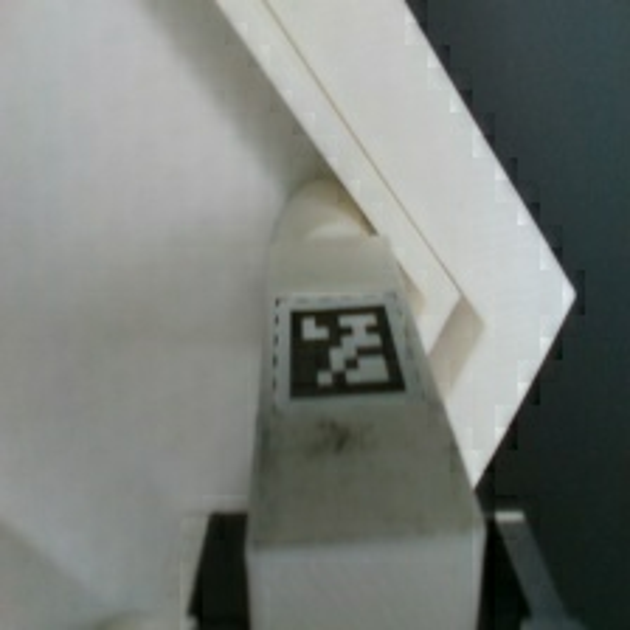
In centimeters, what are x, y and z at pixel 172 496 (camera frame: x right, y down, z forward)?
(-5.2, 3.8, 15.9)

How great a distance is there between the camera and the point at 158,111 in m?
0.131

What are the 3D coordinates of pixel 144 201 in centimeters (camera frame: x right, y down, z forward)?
(-5.3, -1.9, 13.6)

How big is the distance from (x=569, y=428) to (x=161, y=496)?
0.512ft

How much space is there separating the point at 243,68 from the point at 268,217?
26 millimetres

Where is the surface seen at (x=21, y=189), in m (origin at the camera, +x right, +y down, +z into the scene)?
(-0.088, -0.020, 0.131)

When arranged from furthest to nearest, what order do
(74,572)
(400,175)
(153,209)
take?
(74,572) → (153,209) → (400,175)

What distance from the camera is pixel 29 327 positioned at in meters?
0.140

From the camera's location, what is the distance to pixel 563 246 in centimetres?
15.8

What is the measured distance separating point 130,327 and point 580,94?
0.501ft

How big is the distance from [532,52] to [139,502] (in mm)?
157

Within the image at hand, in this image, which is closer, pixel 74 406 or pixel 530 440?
pixel 74 406

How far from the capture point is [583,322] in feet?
0.543

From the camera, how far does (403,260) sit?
0.398 feet

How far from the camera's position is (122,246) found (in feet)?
0.454

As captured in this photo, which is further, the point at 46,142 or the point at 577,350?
the point at 577,350

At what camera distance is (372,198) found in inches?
4.58

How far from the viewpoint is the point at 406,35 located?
107 mm

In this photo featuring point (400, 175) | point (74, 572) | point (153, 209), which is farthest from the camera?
point (74, 572)

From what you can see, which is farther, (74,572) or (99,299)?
(74,572)

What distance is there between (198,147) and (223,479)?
67mm

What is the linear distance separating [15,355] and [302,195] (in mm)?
96

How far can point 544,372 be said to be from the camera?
6.64 inches
